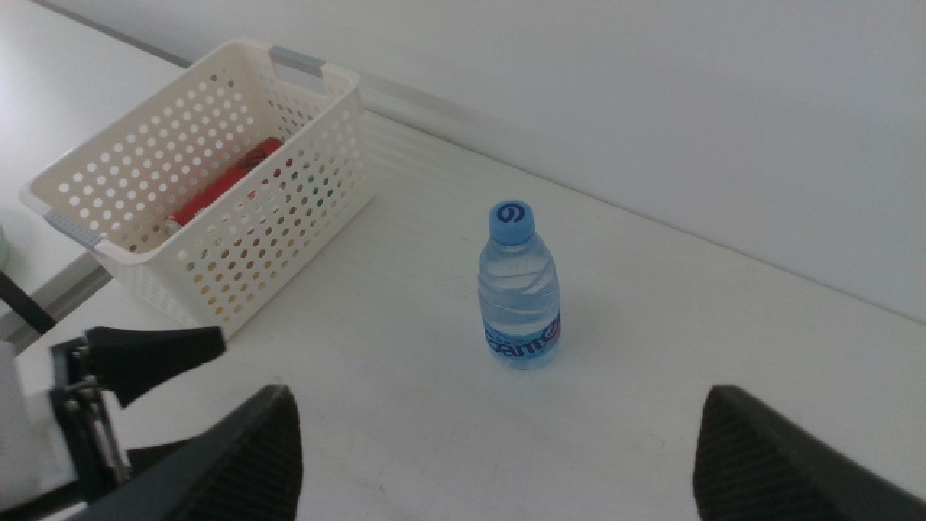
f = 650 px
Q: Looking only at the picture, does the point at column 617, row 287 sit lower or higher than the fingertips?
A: higher
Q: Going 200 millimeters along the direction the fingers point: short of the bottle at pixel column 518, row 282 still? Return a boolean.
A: true
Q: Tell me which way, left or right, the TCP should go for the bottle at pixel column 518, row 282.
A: right
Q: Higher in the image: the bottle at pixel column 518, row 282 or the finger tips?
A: the bottle at pixel column 518, row 282
